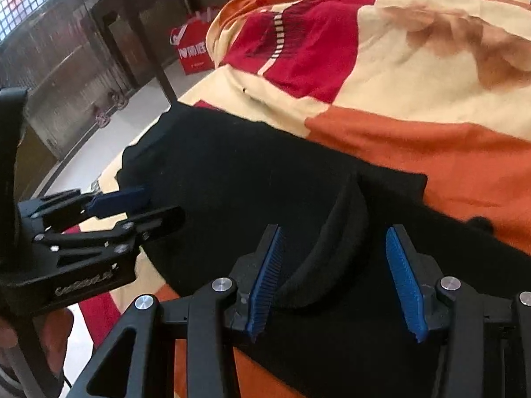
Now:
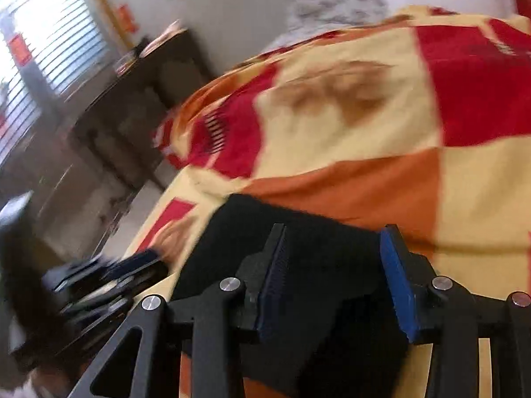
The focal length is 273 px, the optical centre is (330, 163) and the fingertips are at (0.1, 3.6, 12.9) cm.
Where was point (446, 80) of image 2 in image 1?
out of view
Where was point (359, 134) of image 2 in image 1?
[498, 101]
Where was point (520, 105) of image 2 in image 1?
out of view
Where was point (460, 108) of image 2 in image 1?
out of view
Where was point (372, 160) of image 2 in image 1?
[511, 137]
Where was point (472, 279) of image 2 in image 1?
out of view
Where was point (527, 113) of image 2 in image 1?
out of view
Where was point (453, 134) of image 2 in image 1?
out of view
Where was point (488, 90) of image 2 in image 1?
out of view
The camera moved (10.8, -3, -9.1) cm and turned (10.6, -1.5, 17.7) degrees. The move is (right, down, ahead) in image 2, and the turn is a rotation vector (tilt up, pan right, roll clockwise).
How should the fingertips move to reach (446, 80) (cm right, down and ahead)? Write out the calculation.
Match in image 1: out of view, so can't triangulate
Estimated depth: about 26.2 cm
Right of the camera: about 12.4 cm
Down from the camera: about -8.8 cm
From the fingertips = (right, down, depth) - fingertips = (12.4, -8.8, 26.2) - (0.1, 3.6, 12.9) = (12.3, -12.4, 13.3) cm
Would closing now pinch that exact spot? no
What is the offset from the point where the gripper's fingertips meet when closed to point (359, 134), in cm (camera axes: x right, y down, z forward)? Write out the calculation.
Match in image 1: (498, 101)
Lens distortion: too large to triangulate
Estimated depth: about 31.1 cm
Right of the camera = (x - centre x) * depth / focal length = (359 - 330) * 31.1 / 273 = 3.3 cm
Down from the camera = (y - centre y) * depth / focal length = (134 - 163) * 31.1 / 273 = -3.3 cm
From the fingertips = (right, down, depth) - fingertips = (3.3, -3.3, 31.1) - (0.1, 3.6, 12.9) = (3.2, -6.9, 18.2) cm
Would closing now pinch that exact spot? no
